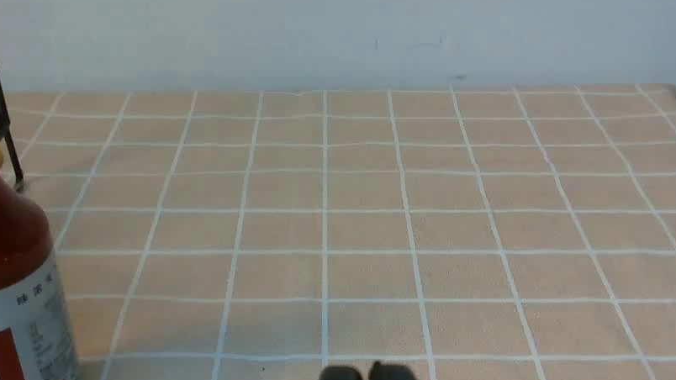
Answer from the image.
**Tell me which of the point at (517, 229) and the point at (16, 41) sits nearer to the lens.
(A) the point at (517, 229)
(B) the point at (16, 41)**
A

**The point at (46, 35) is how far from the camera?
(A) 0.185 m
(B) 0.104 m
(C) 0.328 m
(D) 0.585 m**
D

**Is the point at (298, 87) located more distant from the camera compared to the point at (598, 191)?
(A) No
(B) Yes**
B

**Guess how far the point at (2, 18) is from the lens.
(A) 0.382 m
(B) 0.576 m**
B

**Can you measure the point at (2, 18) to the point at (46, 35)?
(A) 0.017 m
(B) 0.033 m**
B

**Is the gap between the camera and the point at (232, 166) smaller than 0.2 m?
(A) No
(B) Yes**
A

